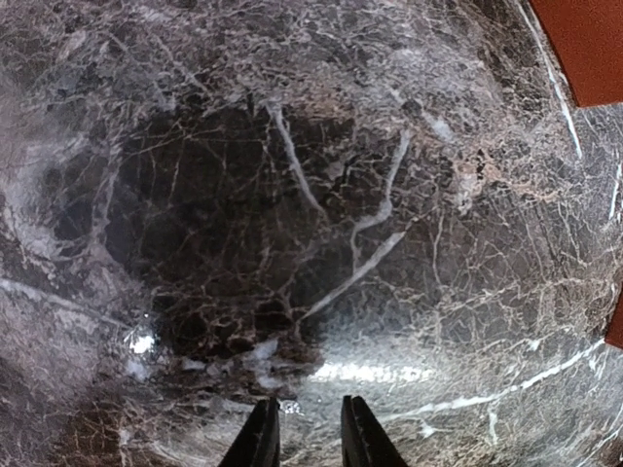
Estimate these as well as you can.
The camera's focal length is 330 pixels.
The camera is separated from the spot at pixel (x=518, y=15) by 4 inches.
The spot at pixel (x=287, y=241) sits 4 inches from the camera.
The spot at pixel (x=219, y=164) lies at roughly 4 inches from the camera.
